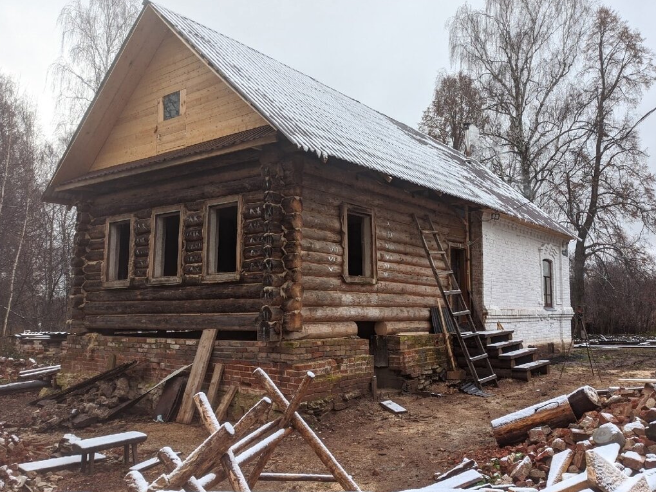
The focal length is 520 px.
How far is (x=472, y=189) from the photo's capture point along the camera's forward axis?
13.2 m

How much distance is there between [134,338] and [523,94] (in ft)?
71.0

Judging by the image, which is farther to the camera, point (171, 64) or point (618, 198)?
point (618, 198)

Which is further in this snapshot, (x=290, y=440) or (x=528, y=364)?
(x=528, y=364)

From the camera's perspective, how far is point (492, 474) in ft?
16.2

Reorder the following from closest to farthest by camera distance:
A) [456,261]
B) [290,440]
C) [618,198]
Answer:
[290,440], [456,261], [618,198]

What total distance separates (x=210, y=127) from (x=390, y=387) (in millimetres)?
5877

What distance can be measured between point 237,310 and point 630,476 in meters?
6.03

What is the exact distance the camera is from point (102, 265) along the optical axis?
11.0 metres

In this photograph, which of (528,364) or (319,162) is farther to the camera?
(528,364)

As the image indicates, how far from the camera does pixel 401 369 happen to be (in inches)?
383

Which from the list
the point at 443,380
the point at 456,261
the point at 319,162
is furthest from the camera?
the point at 456,261

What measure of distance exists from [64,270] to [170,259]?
13.3 m

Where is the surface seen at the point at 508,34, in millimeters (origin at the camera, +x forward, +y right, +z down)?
(24117, 8508, -9935)

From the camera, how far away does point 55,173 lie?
10969 millimetres

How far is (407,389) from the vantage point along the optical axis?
979cm

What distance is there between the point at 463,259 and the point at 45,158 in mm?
20072

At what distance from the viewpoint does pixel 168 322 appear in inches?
370

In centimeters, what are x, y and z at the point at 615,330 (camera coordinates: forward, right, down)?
(2364, 1344, 395)

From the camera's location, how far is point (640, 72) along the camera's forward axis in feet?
74.1

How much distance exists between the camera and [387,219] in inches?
402

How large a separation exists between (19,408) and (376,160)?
7.92 m

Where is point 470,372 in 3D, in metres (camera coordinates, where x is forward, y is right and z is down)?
(10.72, 2.98, 2.65)
